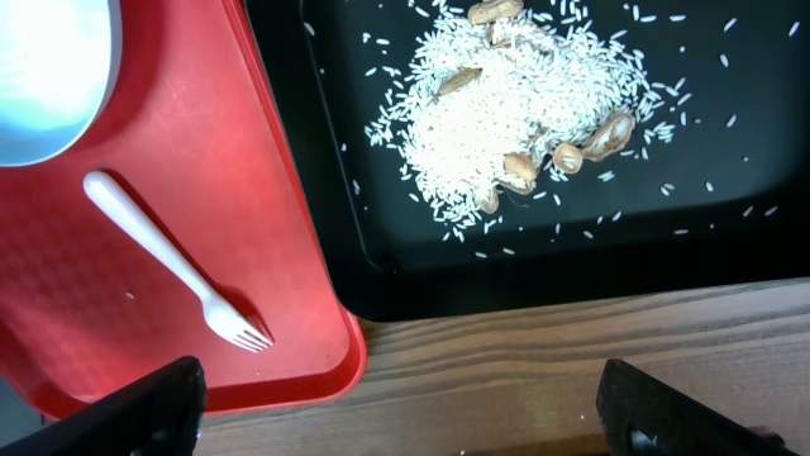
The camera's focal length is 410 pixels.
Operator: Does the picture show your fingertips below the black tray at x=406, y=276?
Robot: yes
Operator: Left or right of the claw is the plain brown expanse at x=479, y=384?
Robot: right
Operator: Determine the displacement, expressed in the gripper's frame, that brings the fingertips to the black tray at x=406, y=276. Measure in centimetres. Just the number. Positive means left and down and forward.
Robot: [-0.3, 6.3, 14.8]
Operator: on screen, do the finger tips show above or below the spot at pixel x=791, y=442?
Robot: above
